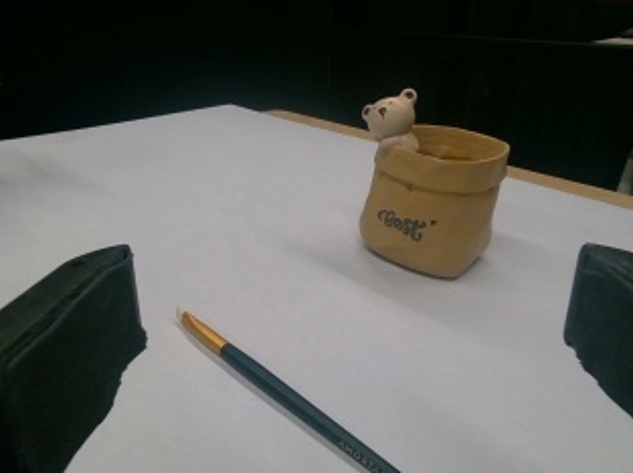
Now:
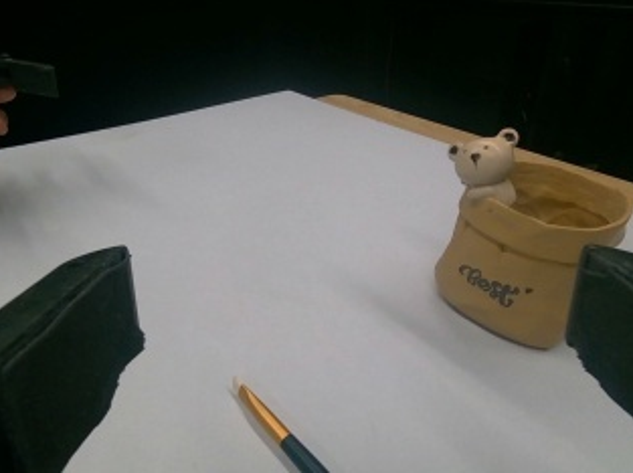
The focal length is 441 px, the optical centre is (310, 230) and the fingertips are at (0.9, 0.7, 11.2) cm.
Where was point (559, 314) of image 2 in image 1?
[460, 243]
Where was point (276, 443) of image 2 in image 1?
[215, 354]
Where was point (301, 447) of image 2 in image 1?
[241, 353]
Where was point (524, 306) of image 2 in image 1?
[431, 238]
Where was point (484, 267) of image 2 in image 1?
[397, 208]
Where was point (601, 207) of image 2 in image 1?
[489, 156]
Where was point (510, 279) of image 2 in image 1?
[418, 215]
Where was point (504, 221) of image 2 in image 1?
[409, 162]
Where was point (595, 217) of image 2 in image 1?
[481, 157]
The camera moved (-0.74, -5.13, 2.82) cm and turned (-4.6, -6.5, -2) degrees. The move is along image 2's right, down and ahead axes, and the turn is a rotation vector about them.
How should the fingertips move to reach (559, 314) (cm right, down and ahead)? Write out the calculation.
Match in image 1: (460, 243)
Lens distortion: small
Without the rotation = (460, 243) rotated by (4.6, 6.5, 2) degrees = (518, 214)
Shift in y = 214 - 314 = -100 px
Pixels from centre = 214 - 230 = -16 px
Depth = (focal length * move down - pixels from centre * move ahead) / shift = (441 * (-5.13) - (-16) * 2.82) / (-100) = (-2262.33 - (-45.12)) / (-100) = -2217.21 / (-100) = 22.2 cm
Right of the camera ≈ 12.7 cm
Down from the camera ≈ 4.3 cm
Offset = (right, down, depth) - fingertips = (12.7, 4.3, 22.2) - (0.9, 0.7, 11.2) = (11.8, 3.6, 11.0) cm
If I closed now, would that point be between the fingertips? no
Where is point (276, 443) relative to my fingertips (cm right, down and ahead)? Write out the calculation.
Match in image 1: (215, 354)
Lens distortion: small
Without the rotation = (215, 354) rotated by (4.6, 6.5, 2) degrees = (264, 312)
Shift in y = 312 - 443 = -131 px
Pixels from centre = 312 - 230 = 82 px
Depth = (focal length * move down - pixels from centre * move ahead) / shift = (441 * (-5.13) - 82 * 2.82) / (-131) = (-2262.33 - 231.24) / (-131) = -2493.57 / (-131) = 19.0 cm
Right of the camera = (x - centre x) * depth / focal length = (276 - 310) * 19.0 / 441 = -1.5 cm
Down from the camera = (y - centre y) * depth / focal length = (443 - 230) * 19.0 / 441 = 9.2 cm
Offset = (right, down, depth) - fingertips = (-1.5, 9.2, 19.0) - (0.9, 0.7, 11.2) = (-2.4, 8.5, 7.8) cm
If I closed now, would that point be between the fingertips? no
